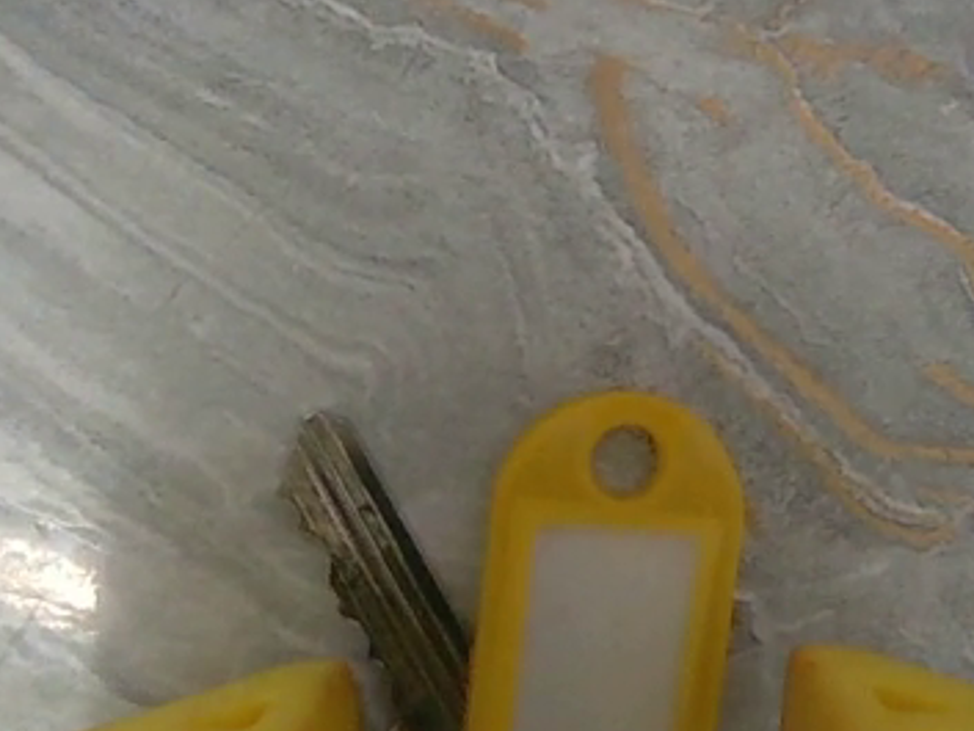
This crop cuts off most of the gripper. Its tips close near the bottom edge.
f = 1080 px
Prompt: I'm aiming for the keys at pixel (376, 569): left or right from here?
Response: left

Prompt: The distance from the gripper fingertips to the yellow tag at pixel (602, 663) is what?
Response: 0.5 cm

